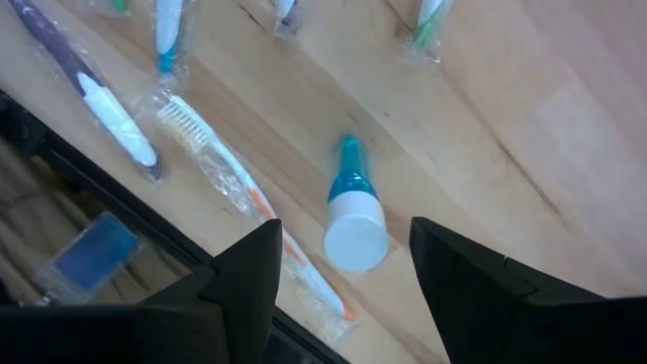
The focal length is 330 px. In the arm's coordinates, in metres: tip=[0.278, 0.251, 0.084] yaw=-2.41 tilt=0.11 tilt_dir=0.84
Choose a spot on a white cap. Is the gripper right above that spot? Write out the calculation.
White cap: pixel (356, 239)
Going straight down, the gripper lands at: (354, 232)
Offset right in the picture ≈ 0.001 m
Offset up in the picture ≈ -0.003 m
Picture right, in the arm's axes = (cos(yaw), sin(yaw)) = (cos(-2.41), sin(-2.41)) = (-0.744, -0.668)
Picture up, in the arm's axes = (-sin(yaw), cos(yaw)) = (0.668, -0.744)
Move = offset right × picture right + offset up × picture up = 0.001 × (-0.744, -0.668) + (-0.003) × (0.668, -0.744) = (-0.003, 0.002) m
Goal = tip + move = (0.278, 0.251) + (-0.003, 0.002) = (0.275, 0.253) m
Distance to move = √((-0.003)² + 0.002²) = 0.004 m
Lined up (within 0.02 m)? 0.004 < 0.02, so yes
